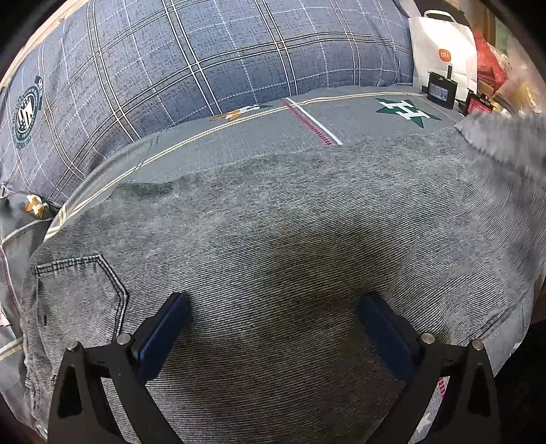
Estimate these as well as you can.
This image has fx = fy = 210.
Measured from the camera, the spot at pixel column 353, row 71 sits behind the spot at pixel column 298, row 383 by 23.6 cm.
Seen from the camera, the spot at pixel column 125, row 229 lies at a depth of 14.5 cm.
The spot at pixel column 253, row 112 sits 26.9 cm from the camera.
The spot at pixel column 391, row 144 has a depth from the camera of 15.7 cm.
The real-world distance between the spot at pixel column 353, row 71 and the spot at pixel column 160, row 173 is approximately 41.6 cm.
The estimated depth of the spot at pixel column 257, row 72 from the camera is 29.1 cm.
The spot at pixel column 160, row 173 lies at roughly 21.3 cm from the camera.
